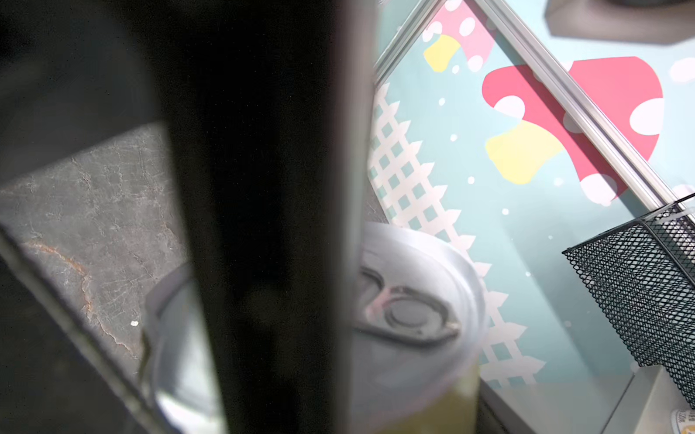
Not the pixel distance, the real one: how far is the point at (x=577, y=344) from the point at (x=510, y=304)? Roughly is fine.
11 centimeters.
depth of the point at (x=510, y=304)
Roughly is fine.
60 centimeters.
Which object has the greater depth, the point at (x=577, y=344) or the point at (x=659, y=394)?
The point at (x=577, y=344).
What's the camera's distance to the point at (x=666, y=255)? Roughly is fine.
31 centimeters.
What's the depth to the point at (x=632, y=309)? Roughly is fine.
34 centimeters.
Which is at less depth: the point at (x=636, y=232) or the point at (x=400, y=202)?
The point at (x=636, y=232).
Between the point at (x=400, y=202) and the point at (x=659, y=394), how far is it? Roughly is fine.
55 centimeters.
